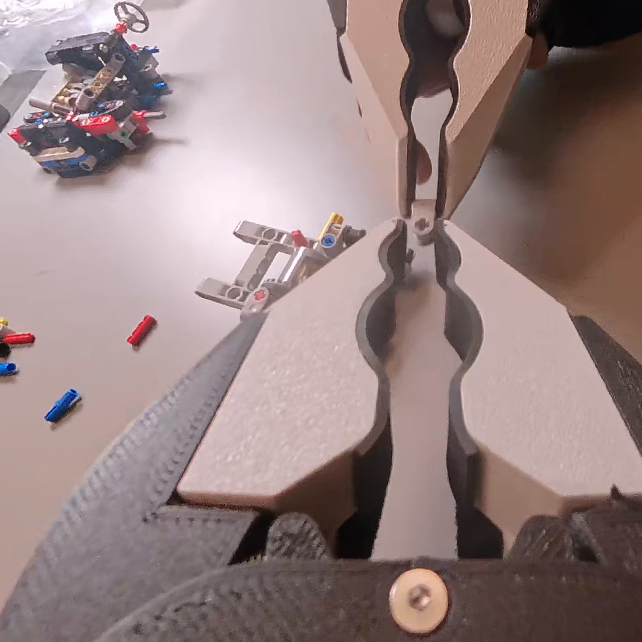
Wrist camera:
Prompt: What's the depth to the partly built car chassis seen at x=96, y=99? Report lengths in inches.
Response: 14.1in

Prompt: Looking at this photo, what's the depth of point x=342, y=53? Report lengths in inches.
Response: 6.2in

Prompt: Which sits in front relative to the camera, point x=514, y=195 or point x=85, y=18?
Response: point x=514, y=195

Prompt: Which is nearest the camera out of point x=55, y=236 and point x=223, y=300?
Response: point x=223, y=300

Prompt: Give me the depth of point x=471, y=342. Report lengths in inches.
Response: 3.6in

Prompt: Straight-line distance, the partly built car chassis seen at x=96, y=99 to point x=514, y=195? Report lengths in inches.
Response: 11.7in

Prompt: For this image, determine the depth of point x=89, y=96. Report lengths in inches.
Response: 13.5in

